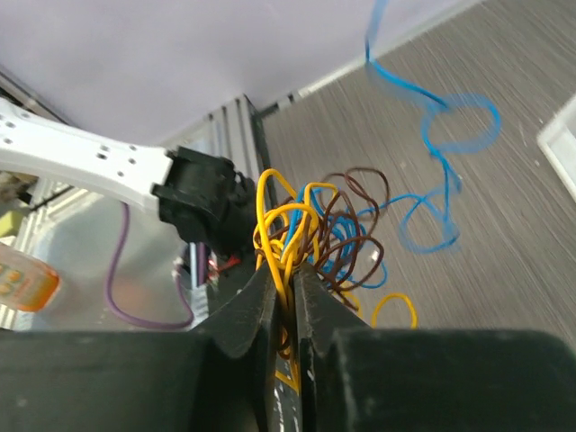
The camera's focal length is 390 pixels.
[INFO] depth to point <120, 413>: 1.2 inches.
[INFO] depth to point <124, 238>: 25.3 inches.
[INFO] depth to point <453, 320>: 13.8 inches.
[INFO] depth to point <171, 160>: 16.5 inches.
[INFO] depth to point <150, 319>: 20.8 inches.
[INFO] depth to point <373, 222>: 17.4 inches.
